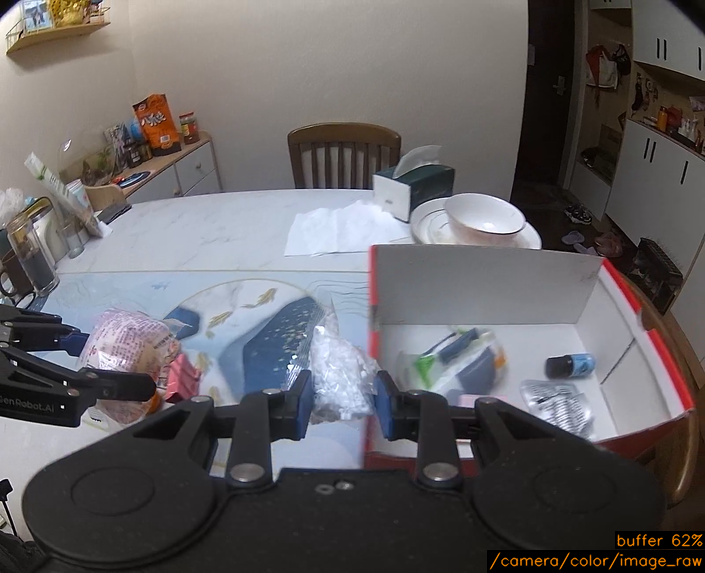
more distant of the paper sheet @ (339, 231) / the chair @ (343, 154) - the chair
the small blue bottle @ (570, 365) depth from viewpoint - 28.7 centimeters
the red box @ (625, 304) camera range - 25.1 centimeters
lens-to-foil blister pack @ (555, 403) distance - 26.7 centimeters
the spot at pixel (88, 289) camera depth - 48.0 centimeters
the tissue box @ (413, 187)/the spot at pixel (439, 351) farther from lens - the tissue box @ (413, 187)
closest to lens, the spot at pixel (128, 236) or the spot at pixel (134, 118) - the spot at pixel (128, 236)
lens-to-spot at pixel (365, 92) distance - 105.7 centimeters
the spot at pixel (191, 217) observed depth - 65.1 centimeters
